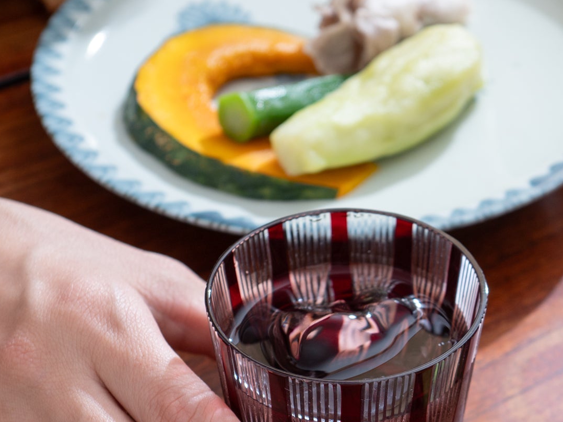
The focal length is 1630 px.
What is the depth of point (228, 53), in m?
0.638
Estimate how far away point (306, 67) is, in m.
0.651
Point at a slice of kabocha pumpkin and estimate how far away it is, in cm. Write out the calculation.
Position in the image: (196, 117)
Opposite edges: (152, 55), (327, 197)
Size in pixels = √((327 - 152)² + (197 - 55)²) = 225 px
Physical size ≈ 8.4 cm
Depth = focal length × physical size / size in pixels = 1630 × 8.4 / 225 = 60.9 cm
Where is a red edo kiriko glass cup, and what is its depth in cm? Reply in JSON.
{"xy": [368, 413], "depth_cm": 44.4}
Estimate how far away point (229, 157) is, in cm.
59.4
